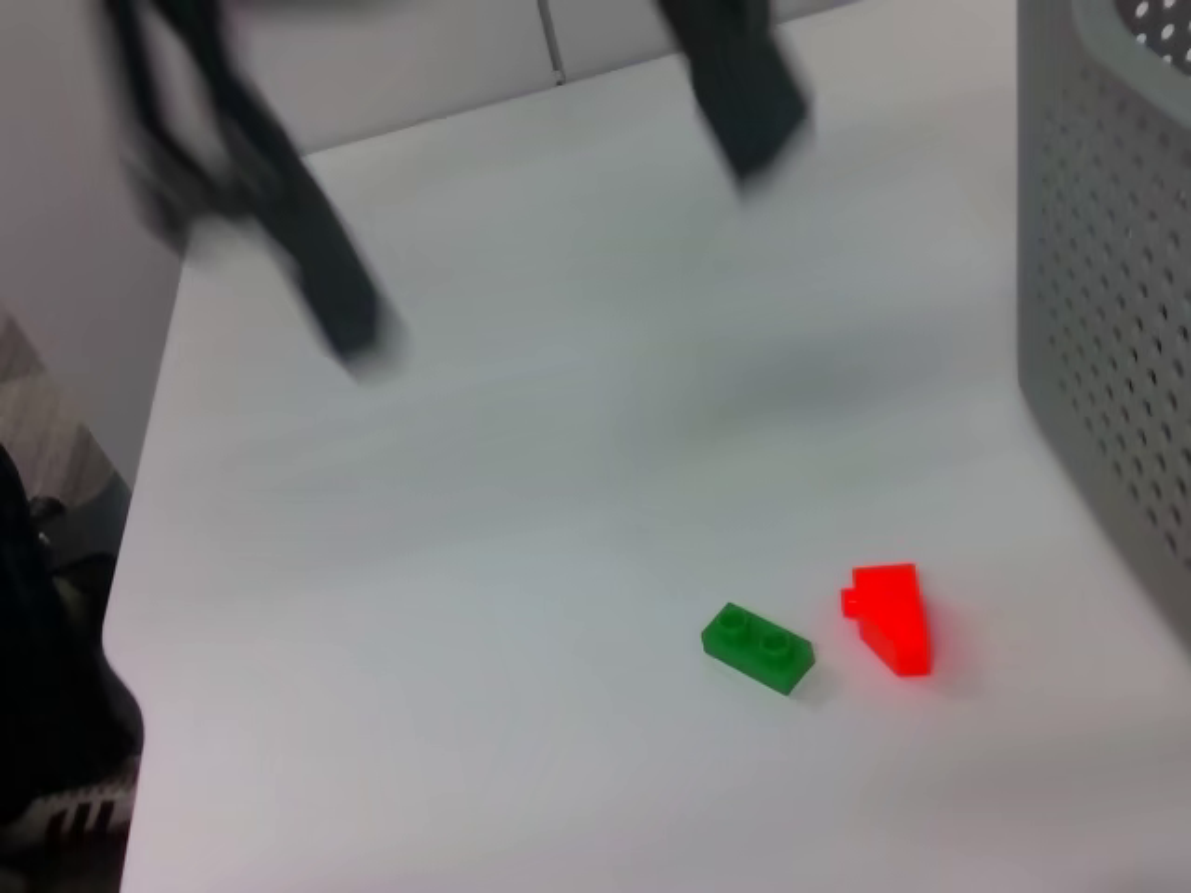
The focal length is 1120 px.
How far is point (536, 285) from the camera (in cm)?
54.2
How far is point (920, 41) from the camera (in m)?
0.66
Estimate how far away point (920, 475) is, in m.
0.39
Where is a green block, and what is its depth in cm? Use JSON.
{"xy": [756, 644], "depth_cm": 34.0}
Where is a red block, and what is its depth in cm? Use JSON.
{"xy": [896, 622], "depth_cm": 33.0}
